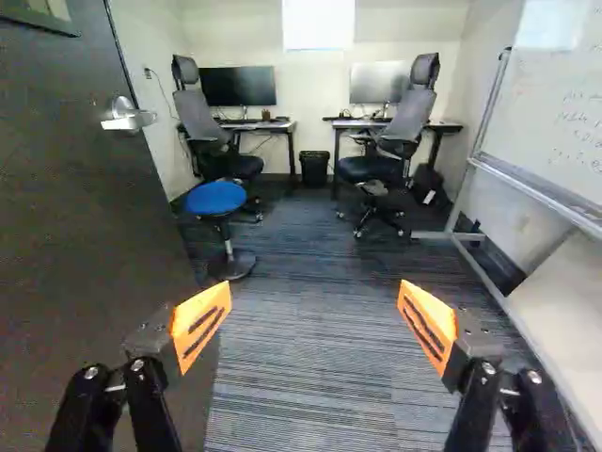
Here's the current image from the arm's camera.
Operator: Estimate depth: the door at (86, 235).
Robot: 35.9 cm
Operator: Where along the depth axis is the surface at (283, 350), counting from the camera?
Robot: 105.6 cm
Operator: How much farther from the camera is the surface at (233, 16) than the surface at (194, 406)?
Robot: 146.3 cm
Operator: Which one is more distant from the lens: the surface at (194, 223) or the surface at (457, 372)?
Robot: the surface at (194, 223)
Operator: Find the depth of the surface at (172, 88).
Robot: 221.2 cm
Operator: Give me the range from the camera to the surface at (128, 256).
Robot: 45.9 cm
